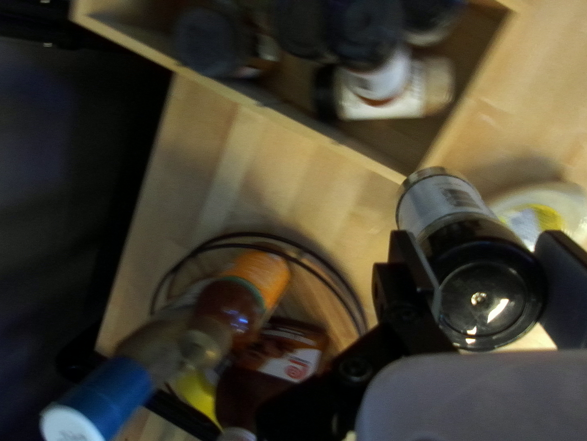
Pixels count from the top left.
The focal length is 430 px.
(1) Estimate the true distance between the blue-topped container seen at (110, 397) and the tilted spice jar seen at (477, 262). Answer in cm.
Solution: Somewhere around 24.8cm.
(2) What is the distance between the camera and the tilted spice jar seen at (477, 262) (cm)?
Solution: About 14.0cm from the camera.
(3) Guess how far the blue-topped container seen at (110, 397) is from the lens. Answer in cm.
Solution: 27.8cm.
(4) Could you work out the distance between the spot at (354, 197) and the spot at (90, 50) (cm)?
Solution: It's about 37.7cm.
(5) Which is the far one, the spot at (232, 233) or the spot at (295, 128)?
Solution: The spot at (232, 233) is more distant.
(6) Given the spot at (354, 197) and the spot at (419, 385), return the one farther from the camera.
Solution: The more distant is the spot at (354, 197).
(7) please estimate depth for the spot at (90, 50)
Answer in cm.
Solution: I'd say 53.4cm.
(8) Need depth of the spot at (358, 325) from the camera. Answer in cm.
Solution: Around 43.3cm.
